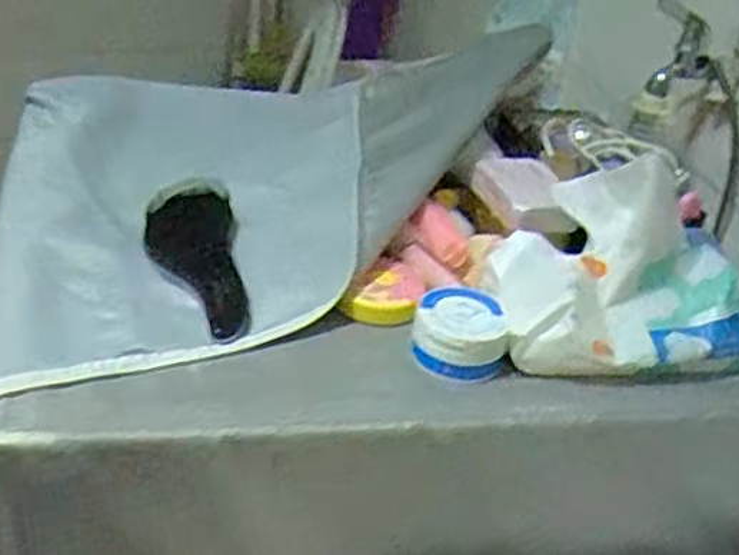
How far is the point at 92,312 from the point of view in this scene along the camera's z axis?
0.595 m

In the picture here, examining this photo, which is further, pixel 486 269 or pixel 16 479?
pixel 486 269

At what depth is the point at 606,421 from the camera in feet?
1.922

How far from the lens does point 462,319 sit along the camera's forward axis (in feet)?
1.970

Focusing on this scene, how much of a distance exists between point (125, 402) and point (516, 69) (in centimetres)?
56.9

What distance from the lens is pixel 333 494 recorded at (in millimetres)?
579

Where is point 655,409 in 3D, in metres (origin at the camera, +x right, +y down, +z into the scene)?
(0.202, 0.093, 0.598)

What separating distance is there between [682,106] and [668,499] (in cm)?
45.3

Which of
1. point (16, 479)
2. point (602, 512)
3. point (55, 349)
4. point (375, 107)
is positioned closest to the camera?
point (16, 479)

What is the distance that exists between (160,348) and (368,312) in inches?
6.06

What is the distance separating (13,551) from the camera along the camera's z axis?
0.555 metres

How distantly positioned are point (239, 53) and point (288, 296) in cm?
160.3

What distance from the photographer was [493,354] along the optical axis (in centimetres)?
59.8

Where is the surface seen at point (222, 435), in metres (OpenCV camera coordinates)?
(-0.091, 0.098, 0.524)

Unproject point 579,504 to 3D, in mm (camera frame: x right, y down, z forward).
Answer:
(154, 167, 622)

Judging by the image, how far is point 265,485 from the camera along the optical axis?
1.843 ft

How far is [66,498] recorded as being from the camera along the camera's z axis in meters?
0.533

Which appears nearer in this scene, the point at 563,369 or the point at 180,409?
the point at 180,409

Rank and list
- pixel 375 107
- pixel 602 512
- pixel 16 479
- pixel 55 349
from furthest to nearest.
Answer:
pixel 375 107
pixel 602 512
pixel 55 349
pixel 16 479

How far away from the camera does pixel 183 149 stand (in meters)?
0.902

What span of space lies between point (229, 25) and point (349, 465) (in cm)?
158.2

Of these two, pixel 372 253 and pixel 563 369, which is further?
pixel 372 253

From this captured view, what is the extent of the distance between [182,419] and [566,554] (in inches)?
12.49
